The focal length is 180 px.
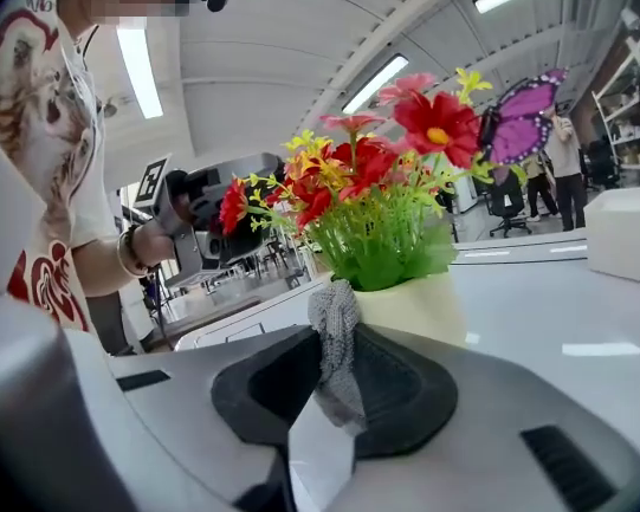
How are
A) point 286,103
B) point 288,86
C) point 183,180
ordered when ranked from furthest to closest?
point 286,103 → point 288,86 → point 183,180

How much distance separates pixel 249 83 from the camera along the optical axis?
159.0 cm

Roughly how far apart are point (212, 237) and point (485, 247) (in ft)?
1.479

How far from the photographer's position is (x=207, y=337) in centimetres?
32.7

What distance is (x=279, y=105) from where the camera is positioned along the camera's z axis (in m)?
2.210

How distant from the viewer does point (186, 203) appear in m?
0.173

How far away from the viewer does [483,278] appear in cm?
19.0

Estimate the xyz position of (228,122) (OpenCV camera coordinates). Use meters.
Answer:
(-1.496, -2.048, 2.227)

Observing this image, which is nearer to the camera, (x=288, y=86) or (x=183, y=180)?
(x=183, y=180)

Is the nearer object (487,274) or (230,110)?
(487,274)

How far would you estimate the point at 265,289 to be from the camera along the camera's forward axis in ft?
11.517

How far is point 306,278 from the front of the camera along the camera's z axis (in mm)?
3191

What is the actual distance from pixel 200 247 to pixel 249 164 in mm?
101

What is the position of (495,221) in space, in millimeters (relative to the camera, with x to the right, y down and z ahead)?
(3628, -629, 2660)

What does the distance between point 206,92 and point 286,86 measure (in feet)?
3.531

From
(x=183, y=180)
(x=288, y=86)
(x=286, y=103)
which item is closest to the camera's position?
(x=183, y=180)

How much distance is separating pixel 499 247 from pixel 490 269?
0.091 metres

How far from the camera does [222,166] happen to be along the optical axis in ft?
0.542

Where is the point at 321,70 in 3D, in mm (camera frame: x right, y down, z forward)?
(-52, -2426, 1634)

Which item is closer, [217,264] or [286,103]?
[217,264]

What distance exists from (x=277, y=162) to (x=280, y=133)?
12.238ft

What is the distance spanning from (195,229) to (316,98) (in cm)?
321.2

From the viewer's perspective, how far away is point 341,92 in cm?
213.2
